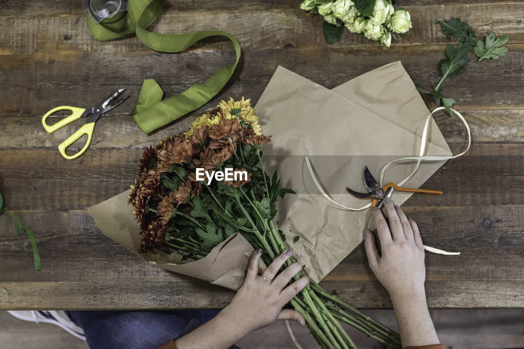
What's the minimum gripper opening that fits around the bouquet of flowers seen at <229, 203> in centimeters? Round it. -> 23 cm
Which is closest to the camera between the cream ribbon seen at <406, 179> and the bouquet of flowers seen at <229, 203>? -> the bouquet of flowers
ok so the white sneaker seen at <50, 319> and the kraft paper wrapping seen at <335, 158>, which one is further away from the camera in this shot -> the white sneaker
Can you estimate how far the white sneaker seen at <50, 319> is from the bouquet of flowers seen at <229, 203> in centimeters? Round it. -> 80 cm
